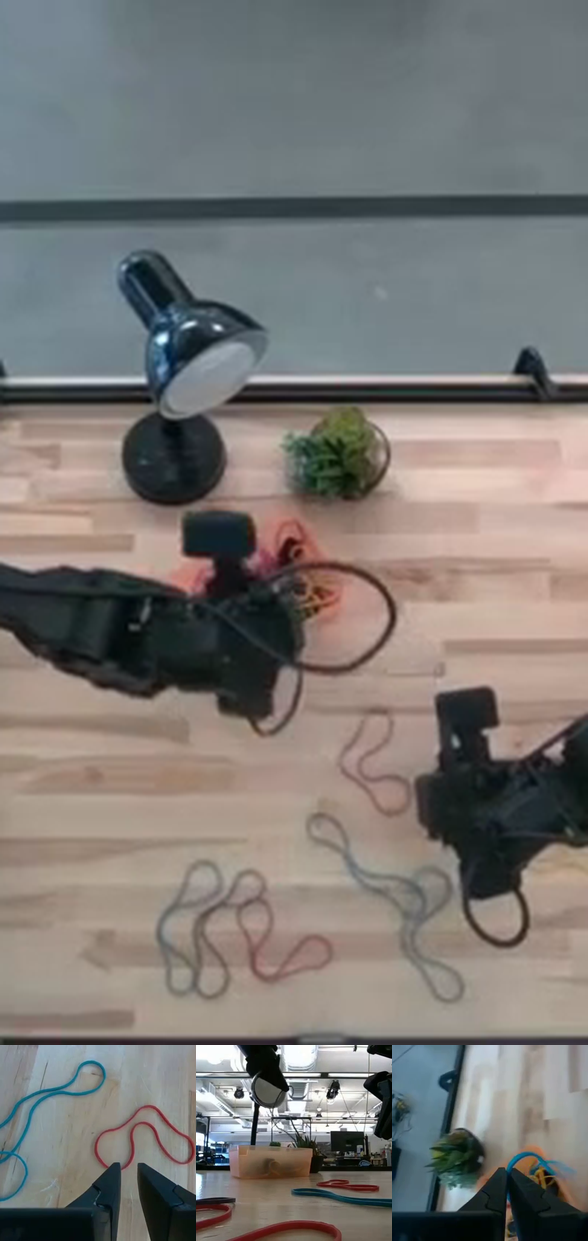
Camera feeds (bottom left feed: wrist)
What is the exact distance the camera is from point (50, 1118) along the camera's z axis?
6.80 inches

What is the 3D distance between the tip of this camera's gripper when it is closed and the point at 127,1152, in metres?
0.073

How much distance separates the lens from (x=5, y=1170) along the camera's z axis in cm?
15.8

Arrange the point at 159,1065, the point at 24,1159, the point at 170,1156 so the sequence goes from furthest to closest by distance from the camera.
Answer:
1. the point at 159,1065
2. the point at 170,1156
3. the point at 24,1159

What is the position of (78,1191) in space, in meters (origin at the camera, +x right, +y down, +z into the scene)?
(-0.017, 0.044, 0.165)

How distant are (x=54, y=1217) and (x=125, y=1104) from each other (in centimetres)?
16.8

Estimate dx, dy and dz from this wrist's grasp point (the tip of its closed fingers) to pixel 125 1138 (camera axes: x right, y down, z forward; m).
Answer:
(0.006, -0.022, 0.074)

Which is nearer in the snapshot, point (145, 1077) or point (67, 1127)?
point (67, 1127)

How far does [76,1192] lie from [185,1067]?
198mm

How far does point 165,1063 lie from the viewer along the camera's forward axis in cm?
20.9

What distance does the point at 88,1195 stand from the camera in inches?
2.61

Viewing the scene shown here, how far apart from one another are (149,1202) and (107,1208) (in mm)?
34

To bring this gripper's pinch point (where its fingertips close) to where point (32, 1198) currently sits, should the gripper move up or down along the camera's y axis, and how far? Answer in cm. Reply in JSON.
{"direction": "down", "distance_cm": 3.0}

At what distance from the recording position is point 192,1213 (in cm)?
4.7

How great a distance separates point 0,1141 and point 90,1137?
7.7 centimetres

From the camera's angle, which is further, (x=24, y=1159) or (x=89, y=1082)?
(x=89, y=1082)

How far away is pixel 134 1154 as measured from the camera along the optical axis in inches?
7.10

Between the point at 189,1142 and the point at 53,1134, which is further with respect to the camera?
the point at 189,1142

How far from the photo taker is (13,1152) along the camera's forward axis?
0.523ft

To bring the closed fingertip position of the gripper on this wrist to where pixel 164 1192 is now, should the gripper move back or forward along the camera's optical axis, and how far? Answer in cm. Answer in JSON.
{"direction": "back", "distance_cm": 4.0}

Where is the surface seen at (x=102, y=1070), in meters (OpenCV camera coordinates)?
(0.005, -0.078, 0.192)

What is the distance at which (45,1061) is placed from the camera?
182 millimetres

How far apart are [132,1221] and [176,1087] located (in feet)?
0.525

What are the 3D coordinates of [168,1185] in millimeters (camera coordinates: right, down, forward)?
(31, 18, 74)

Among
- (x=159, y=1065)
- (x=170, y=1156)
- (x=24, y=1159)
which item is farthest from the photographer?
(x=159, y=1065)

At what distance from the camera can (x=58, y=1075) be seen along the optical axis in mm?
182

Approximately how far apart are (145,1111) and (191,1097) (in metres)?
0.068
